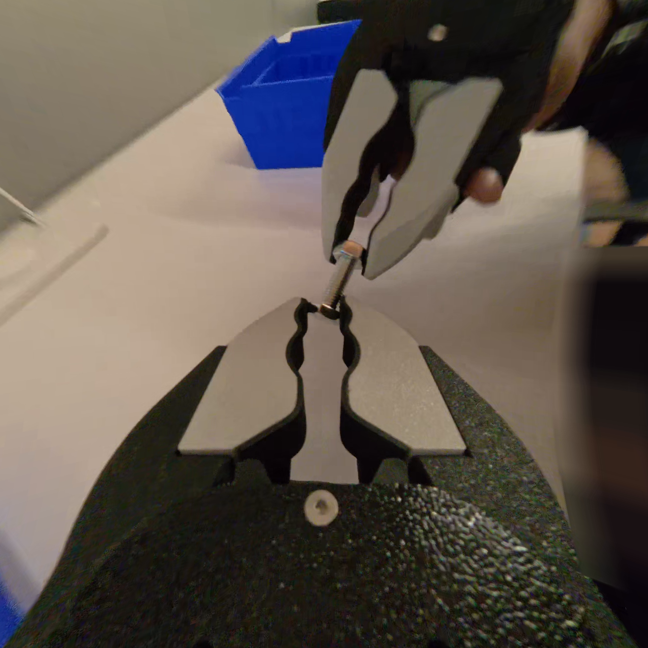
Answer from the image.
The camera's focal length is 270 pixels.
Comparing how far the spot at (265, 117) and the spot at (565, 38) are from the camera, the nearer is the spot at (565, 38).
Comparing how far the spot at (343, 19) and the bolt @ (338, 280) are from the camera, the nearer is the bolt @ (338, 280).
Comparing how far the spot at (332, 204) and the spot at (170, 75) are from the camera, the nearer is the spot at (332, 204).
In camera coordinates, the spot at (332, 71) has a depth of 43.5 centimeters.
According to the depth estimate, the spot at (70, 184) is 49.4 centimeters from the camera.
